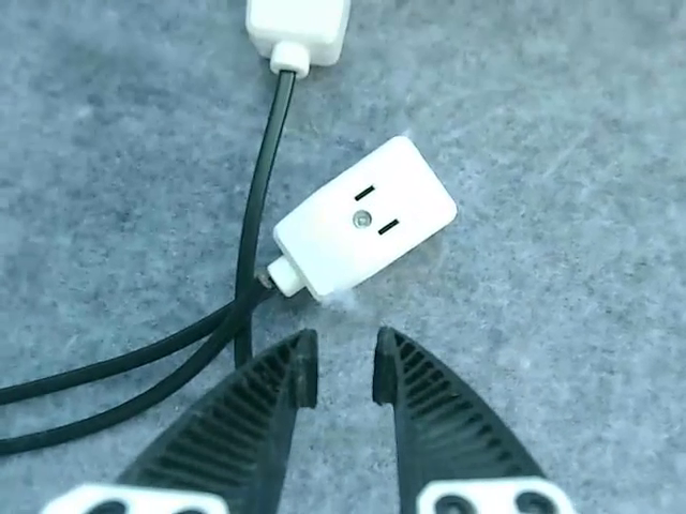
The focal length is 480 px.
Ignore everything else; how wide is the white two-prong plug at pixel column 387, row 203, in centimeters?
2.9 centimeters
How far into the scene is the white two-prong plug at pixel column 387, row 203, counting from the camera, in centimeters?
13.7 centimeters
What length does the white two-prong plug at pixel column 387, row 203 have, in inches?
2.2 inches
